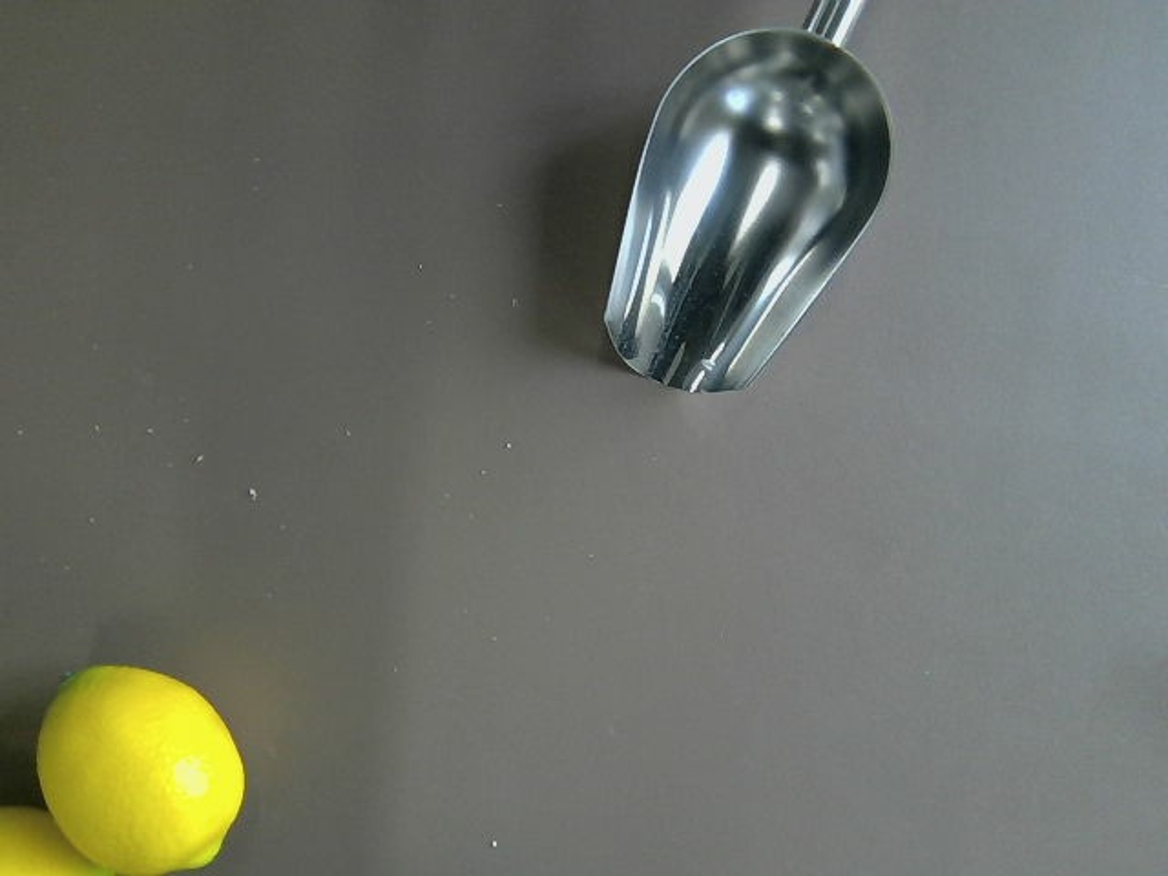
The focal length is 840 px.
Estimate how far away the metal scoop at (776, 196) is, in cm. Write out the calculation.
Real span ~ 9.4 cm
Edge pixels: (645, 152), (864, 226)
Span in pixels = sqrt((864 - 645)**2 + (226 - 152)**2) = 231 px
Distance from the camera = focal length * real span / span in pixels = 840 * 9.4 / 231 = 34.2 cm
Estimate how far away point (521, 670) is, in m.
0.380
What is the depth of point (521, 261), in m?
0.370
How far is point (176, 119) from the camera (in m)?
0.360
